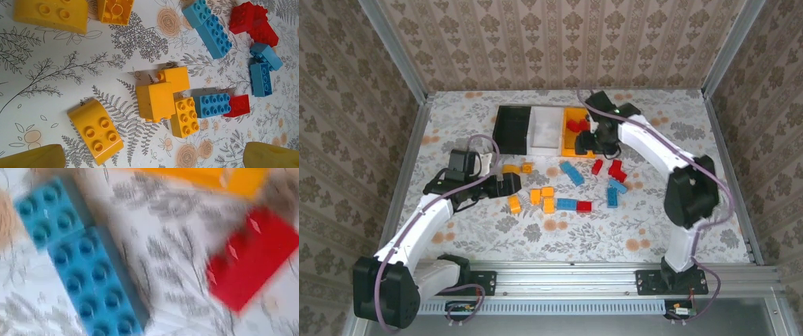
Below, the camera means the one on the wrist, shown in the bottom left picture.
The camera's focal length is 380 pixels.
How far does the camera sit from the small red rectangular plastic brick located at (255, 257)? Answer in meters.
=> Approximately 0.171m
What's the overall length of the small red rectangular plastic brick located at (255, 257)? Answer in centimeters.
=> Approximately 4.7cm
